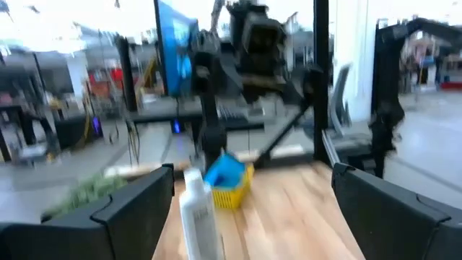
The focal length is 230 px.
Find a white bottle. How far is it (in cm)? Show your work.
Pixel: (196, 198)
Edges: (181, 217), (214, 212)
Span in pixels = sqrt((214 - 181)**2 + (217 - 212)**2) = 33 px
Actual span ~ 5.4 cm
Depth = focal length * actual span / span in pixels = 230 * 5.4 / 33 = 37.6 cm
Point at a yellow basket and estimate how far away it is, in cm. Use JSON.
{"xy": [228, 198], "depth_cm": 56.6}
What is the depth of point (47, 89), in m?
4.528
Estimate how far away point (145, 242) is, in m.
0.079
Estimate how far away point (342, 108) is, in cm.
254.7
